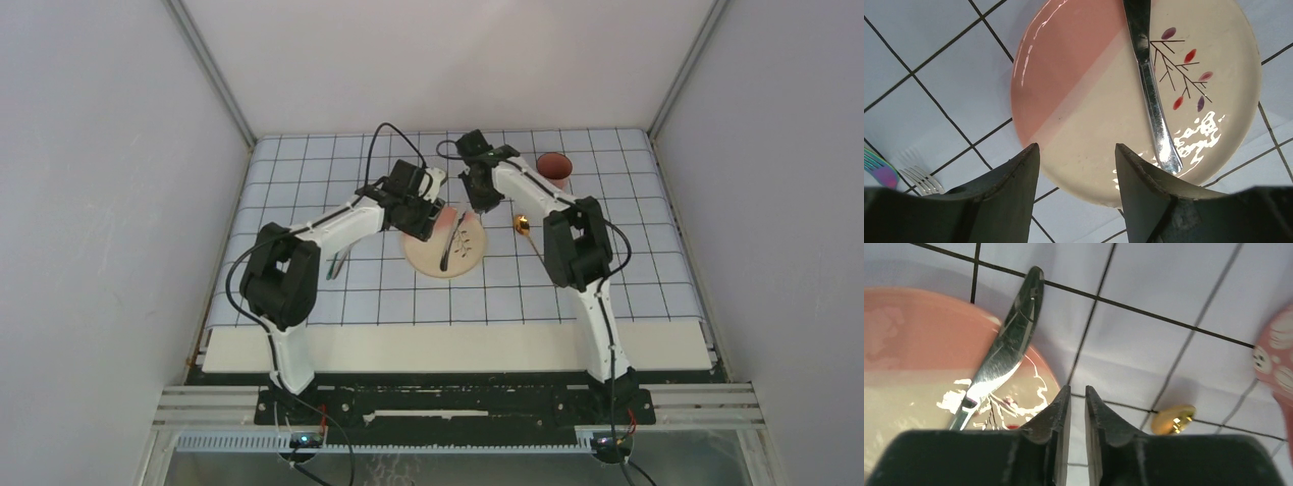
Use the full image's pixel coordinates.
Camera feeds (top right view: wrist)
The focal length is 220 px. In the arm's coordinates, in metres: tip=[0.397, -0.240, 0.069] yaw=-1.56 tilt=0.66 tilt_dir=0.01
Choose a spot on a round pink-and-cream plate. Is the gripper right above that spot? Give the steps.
Round pink-and-cream plate: pixel (1066, 76)
Going straight down, the gripper lands at: (1077, 130)
Error right in the image ≈ -0.009 m
Error up in the image ≈ 0.048 m
Image right, in the arm's axes = (cos(yaw), sin(yaw)) = (cos(-1.56), sin(-1.56)) = (0.011, -1.000)
Image up, in the arm's axes = (-sin(yaw), cos(yaw)) = (1.000, 0.011)
Move = error right · image right + error up · image up = -0.009 · (0.011, -1.000) + 0.048 · (1.000, 0.011) = (0.048, 0.010) m
New position = tip + move = (0.397, -0.240) + (0.048, 0.010) = (0.445, -0.230) m
Length of the move = √(0.048² + 0.010²) = 0.049 m
Lined up (within 0.02 m)? 0.049 ≥ 0.02, so no
